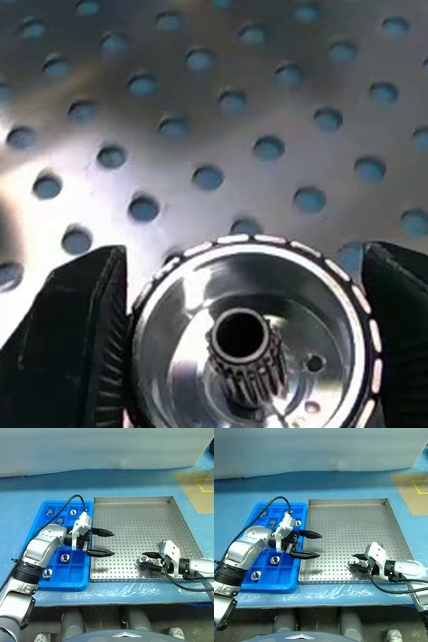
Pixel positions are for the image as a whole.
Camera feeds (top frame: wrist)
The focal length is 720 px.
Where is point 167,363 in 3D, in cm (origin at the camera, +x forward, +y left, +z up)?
(10.3, 0.7, -2.1)

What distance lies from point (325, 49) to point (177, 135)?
0.141 feet

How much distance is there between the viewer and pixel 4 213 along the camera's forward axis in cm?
14.6

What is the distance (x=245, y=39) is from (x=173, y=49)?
0.059 feet

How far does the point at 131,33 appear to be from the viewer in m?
0.175

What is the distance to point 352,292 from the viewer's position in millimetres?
100

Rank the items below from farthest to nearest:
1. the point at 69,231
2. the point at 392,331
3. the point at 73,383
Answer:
the point at 69,231
the point at 392,331
the point at 73,383

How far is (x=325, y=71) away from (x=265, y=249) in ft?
0.245

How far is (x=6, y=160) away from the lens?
15.3 centimetres

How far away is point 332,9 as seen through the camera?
0.584 ft

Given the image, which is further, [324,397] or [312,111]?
[312,111]

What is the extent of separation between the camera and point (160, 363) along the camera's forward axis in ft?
0.334

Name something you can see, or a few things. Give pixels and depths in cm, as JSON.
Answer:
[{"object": "metal roller", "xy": [254, 371], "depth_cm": 9.6}]

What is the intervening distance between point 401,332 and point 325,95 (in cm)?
8.5

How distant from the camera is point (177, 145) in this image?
15.5 centimetres

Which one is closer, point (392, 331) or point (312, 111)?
point (392, 331)

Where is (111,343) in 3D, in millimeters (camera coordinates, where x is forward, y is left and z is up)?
(83, 12, -15)

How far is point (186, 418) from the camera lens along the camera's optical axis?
0.099m
